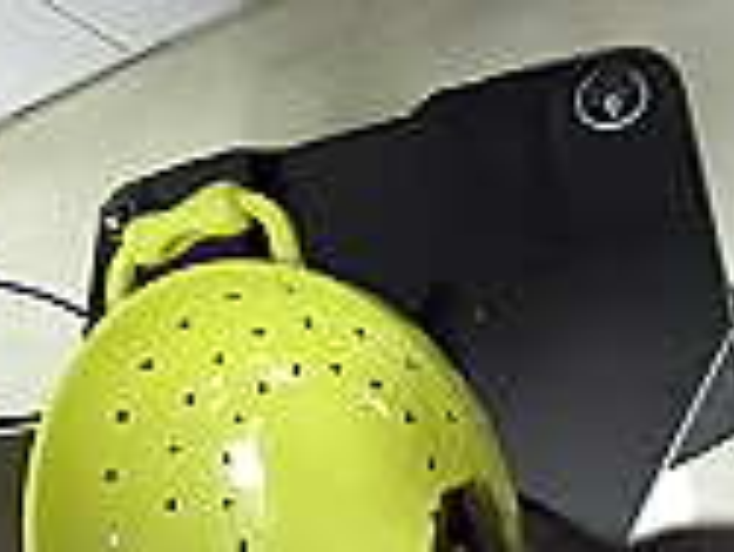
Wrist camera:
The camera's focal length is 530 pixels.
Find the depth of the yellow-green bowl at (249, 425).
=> Depth: 0.167 m.
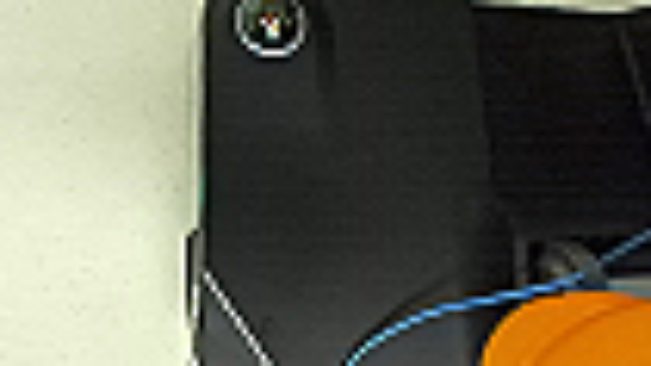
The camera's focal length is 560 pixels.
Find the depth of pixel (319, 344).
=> Depth: 0.388 m.
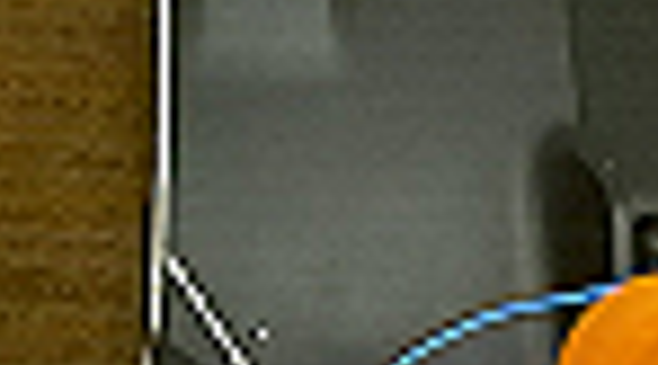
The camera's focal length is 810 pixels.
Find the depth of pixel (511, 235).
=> Depth: 0.418 m.
